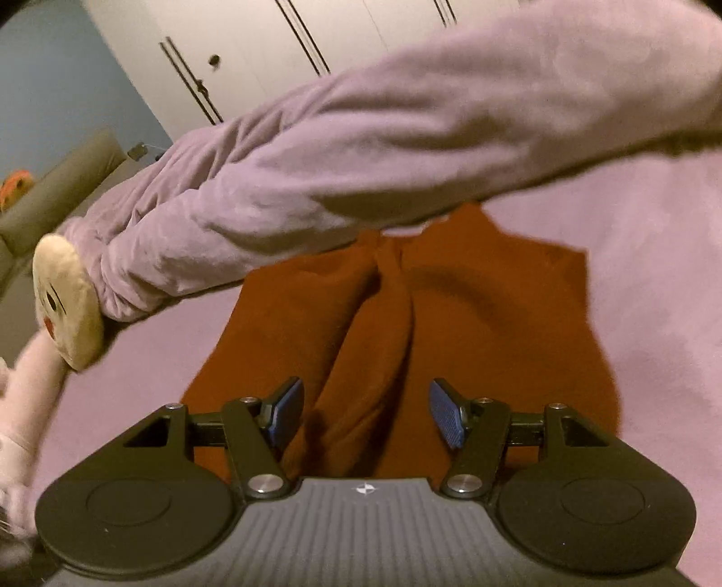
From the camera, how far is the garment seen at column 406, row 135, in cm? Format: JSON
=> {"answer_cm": 30.6}
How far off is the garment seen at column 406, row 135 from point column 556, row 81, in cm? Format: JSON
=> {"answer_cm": 16.5}
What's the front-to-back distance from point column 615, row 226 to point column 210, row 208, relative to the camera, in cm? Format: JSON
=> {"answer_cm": 18.7}
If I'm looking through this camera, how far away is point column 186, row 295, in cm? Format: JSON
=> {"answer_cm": 48.7}
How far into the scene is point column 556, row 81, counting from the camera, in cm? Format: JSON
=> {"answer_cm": 22.6}
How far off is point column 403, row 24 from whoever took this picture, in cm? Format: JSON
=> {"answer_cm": 140.2}
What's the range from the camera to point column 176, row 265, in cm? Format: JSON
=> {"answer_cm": 43.8}
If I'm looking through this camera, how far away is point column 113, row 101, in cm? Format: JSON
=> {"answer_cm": 146.2}
